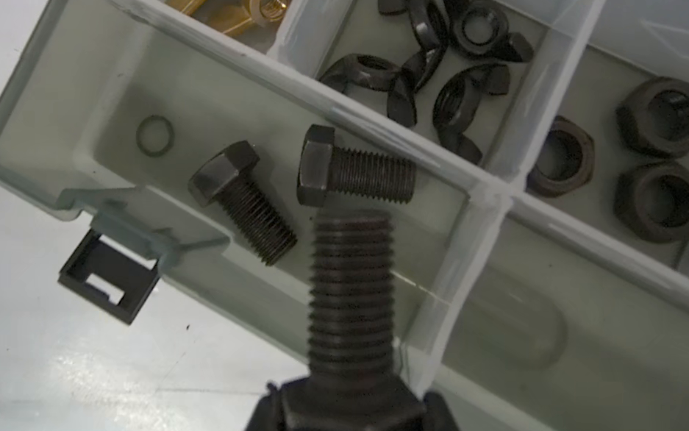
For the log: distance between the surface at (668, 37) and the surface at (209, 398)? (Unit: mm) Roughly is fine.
195 mm

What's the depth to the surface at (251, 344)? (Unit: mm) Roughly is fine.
196 mm

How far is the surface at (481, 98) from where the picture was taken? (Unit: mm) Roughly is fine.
180 mm

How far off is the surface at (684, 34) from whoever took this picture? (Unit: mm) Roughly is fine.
137 mm

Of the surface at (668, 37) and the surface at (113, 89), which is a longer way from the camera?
the surface at (113, 89)

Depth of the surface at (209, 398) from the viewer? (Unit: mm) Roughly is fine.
199 mm

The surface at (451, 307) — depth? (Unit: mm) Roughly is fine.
134 mm

